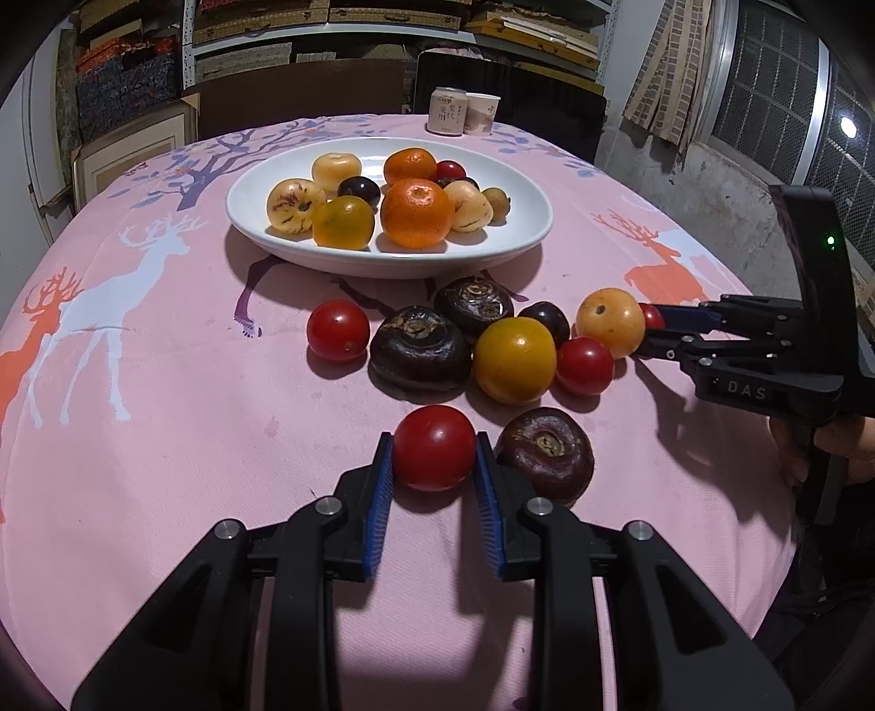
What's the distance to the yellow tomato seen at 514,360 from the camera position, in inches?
Depth: 5.2 in.
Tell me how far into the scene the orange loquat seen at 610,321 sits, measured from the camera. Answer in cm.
16.3 cm from the camera.
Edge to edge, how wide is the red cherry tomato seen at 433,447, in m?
Looks like 0.027 m.
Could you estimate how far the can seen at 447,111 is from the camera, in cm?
Its depth is about 46.2 cm.
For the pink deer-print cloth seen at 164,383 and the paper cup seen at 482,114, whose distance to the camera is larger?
The paper cup lies farther out.
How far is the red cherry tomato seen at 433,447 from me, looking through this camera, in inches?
Approximately 4.1 in.
